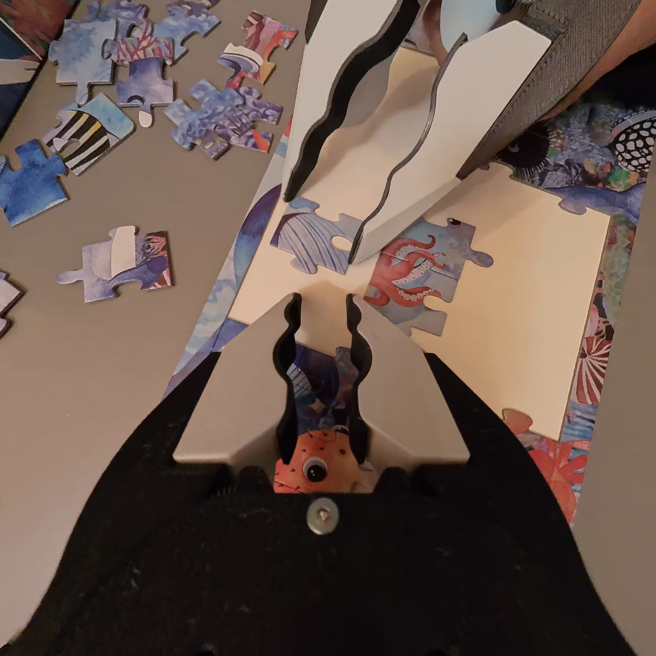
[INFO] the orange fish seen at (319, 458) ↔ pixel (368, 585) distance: 103 millimeters
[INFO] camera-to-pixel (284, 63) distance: 179 millimeters
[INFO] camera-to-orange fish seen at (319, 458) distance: 141 millimeters
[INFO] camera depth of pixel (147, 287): 152 millimeters
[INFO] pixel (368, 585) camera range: 42 millimeters
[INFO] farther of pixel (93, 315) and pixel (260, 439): Pixel (93, 315)
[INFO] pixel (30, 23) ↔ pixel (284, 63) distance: 151 millimeters
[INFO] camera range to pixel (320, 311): 154 millimeters
